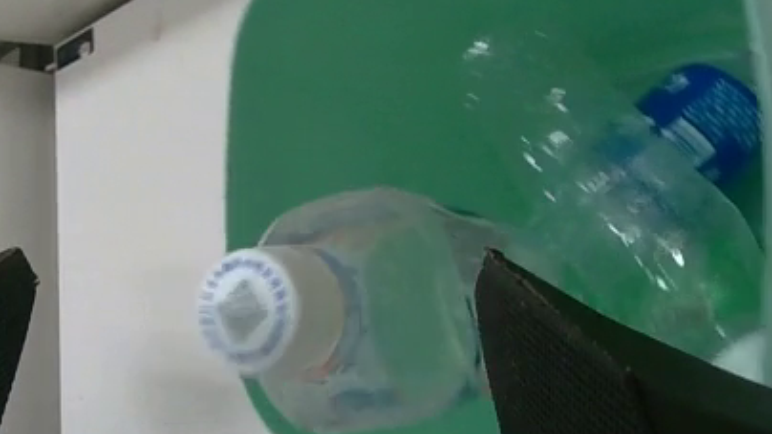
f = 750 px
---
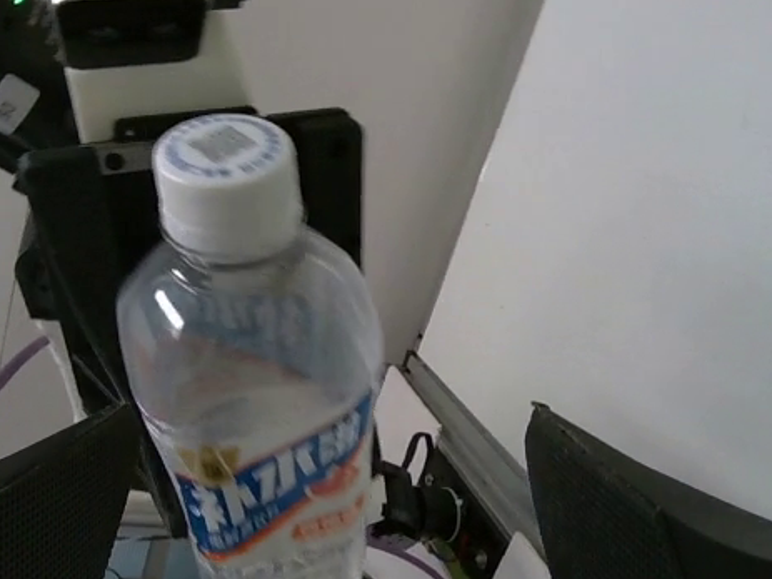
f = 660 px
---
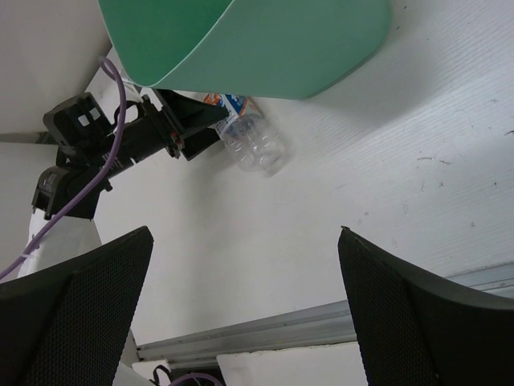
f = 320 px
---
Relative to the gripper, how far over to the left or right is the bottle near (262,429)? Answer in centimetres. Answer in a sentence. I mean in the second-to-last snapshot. I'd say 1.9 centimeters left.
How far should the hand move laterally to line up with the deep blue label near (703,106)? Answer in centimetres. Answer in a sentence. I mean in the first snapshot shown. It comes to 20.8 centimeters right.
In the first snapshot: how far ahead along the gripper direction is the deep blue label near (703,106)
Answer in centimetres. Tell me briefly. Around 17.6 centimeters forward.
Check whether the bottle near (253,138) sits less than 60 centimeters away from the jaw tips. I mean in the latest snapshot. Yep.
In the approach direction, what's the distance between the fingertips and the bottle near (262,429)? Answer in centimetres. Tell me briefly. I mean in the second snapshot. 0.7 centimeters from the fingertips.
